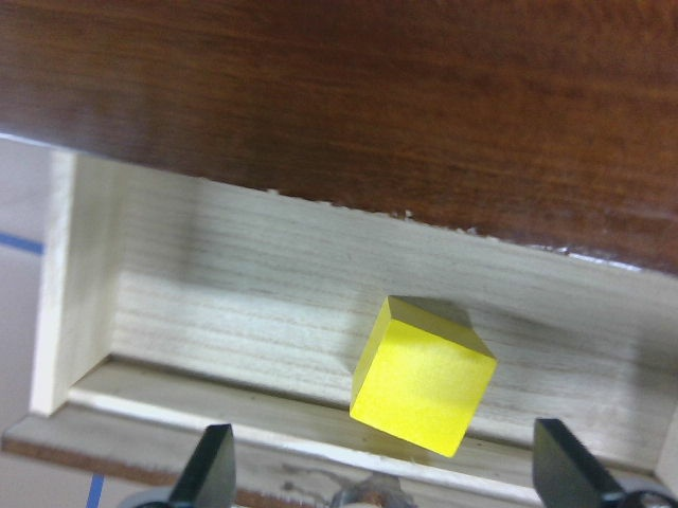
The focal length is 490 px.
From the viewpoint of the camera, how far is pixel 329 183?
16.9 cm

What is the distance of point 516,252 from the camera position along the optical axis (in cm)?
27.3

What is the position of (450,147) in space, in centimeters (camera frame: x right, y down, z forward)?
(3.6, -3.6, 16.5)

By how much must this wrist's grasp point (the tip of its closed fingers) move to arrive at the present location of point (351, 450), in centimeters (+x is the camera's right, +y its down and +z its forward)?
(-0.8, 4.3, 9.0)

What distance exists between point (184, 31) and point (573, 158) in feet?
0.45

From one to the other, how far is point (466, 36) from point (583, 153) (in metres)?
0.06

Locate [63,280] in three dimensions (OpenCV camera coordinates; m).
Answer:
(-0.137, 0.014, 0.238)

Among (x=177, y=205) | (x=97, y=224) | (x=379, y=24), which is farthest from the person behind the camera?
(x=177, y=205)

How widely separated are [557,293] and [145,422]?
0.766ft

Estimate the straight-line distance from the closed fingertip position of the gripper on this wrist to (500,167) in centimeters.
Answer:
9.6

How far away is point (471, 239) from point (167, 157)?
170 millimetres

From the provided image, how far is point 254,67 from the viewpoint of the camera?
16.5 centimetres

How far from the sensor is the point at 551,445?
0.431 ft

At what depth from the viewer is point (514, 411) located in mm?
283

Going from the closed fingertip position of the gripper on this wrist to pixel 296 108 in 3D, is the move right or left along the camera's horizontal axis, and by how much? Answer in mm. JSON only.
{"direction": "left", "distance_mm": 28}

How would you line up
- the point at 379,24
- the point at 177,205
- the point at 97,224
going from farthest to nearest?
the point at 177,205
the point at 97,224
the point at 379,24

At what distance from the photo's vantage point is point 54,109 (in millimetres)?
170

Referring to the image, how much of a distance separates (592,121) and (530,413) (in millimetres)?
185

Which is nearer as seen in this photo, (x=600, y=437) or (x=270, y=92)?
(x=270, y=92)

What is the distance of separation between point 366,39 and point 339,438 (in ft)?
0.64

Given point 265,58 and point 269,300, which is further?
point 269,300

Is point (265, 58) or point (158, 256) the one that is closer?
point (265, 58)

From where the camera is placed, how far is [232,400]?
0.899 ft

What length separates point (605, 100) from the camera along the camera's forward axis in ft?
0.52

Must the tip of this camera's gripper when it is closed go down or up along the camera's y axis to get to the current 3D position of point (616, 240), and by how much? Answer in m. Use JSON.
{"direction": "up", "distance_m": 0.063}

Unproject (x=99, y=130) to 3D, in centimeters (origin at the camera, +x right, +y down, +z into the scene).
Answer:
(-8.5, -4.3, 17.0)

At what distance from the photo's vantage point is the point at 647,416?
279 mm
